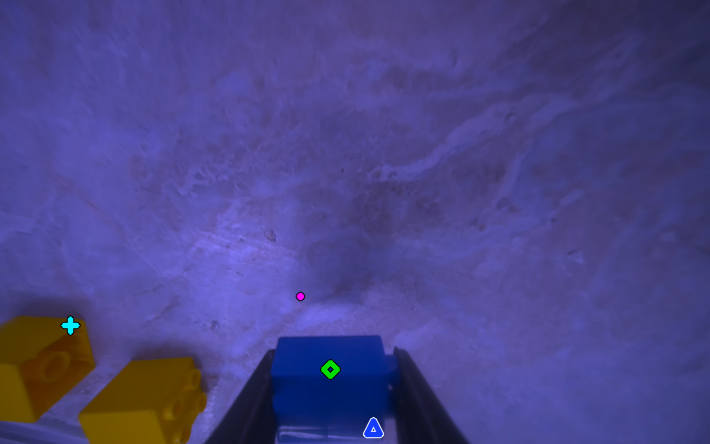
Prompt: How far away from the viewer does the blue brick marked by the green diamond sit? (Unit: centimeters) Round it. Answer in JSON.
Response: {"answer_cm": 8}

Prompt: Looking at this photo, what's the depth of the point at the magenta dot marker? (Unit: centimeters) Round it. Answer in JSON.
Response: {"answer_cm": 13}

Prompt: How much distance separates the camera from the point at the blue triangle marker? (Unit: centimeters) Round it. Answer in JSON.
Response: {"answer_cm": 8}

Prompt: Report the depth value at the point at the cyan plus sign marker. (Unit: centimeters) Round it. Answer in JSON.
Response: {"answer_cm": 14}

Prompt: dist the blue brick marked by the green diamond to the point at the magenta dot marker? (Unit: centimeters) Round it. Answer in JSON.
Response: {"answer_cm": 6}

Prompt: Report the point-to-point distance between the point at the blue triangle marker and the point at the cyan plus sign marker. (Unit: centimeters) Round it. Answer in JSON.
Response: {"answer_cm": 17}

